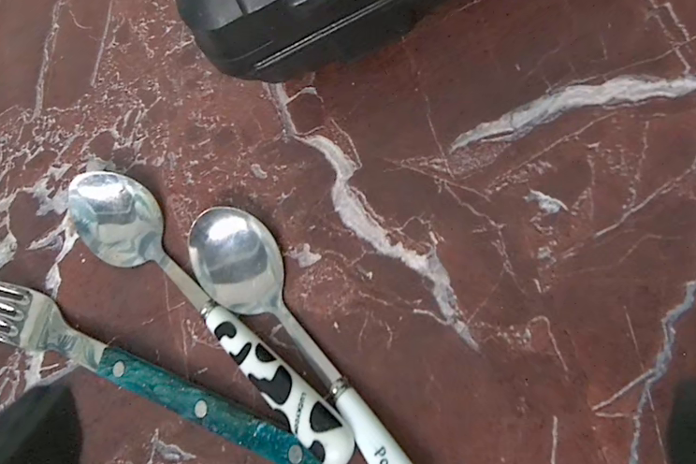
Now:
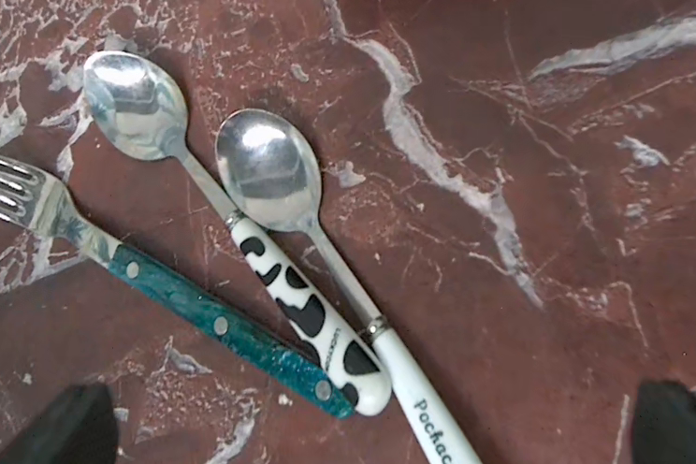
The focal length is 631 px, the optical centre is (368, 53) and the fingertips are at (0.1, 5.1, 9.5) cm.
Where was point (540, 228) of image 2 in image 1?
[470, 279]
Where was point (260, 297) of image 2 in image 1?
[235, 378]
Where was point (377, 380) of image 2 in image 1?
[340, 434]
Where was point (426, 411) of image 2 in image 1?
[385, 456]
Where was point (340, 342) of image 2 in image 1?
[305, 405]
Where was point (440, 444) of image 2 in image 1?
out of view
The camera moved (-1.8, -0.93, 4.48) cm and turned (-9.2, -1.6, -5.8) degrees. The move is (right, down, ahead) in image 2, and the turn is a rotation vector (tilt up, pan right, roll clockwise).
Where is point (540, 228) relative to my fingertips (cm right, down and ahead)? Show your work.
In image 1: (470, 279)
Lens distortion: small
Without the rotation = (470, 279) rotated by (9.2, 1.6, 5.8) degrees = (466, 180)
Disparity in x = 466 - 540 = -74 px
Pixels from centre = 466 - 368 = 98 px
Depth = (focal length * move right - pixels from centre * move ahead) / disparity = (631 * (-1.8) - 98 * 4.48) / (-74) = (-1135.8 - 439.04) / (-74) = -1574.84 / (-74) = 21.3 cm
Right of the camera ≈ 5.8 cm
Down from the camera ≈ 5.5 cm
Offset = (right, down, depth) - fingertips = (5.8, 5.5, 21.3) - (0.1, 5.1, 9.5) = (5.7, 0.4, 11.8) cm
Between the fingers? no
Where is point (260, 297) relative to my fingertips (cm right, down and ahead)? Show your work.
In image 1: (235, 378)
Lens distortion: small, but non-square pixels can throw off triangulation
Estimated depth ≈ 24.7 cm
Right of the camera ≈ -4.2 cm
Down from the camera ≈ 8.9 cm
Offset = (right, down, depth) - fingertips = (-4.2, 8.9, 24.7) - (0.1, 5.1, 9.5) = (-4.3, 3.8, 15.2) cm
Between the fingers? no
